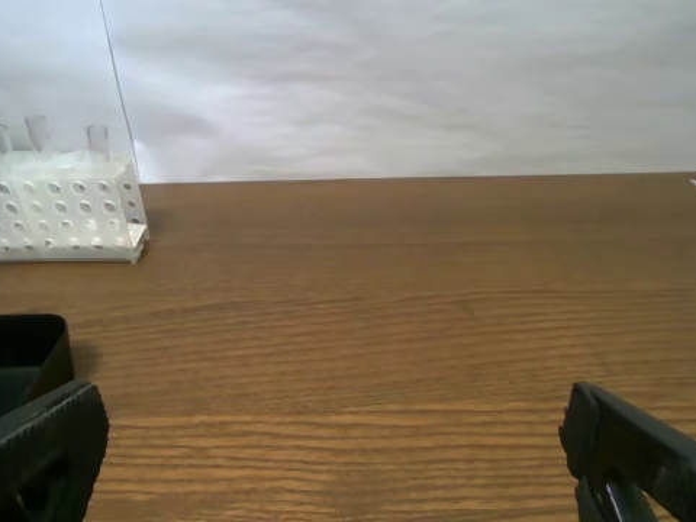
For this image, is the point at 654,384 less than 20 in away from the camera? yes
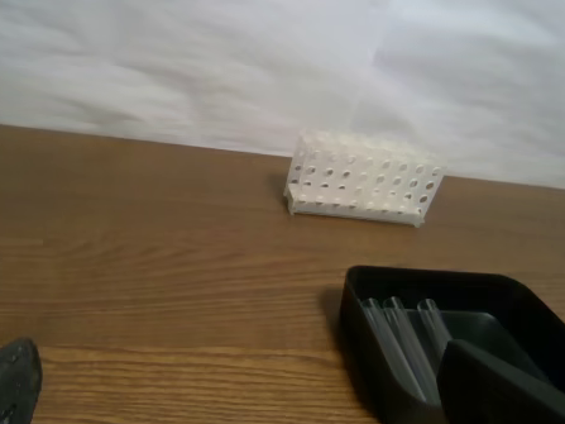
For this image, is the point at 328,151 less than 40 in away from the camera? yes
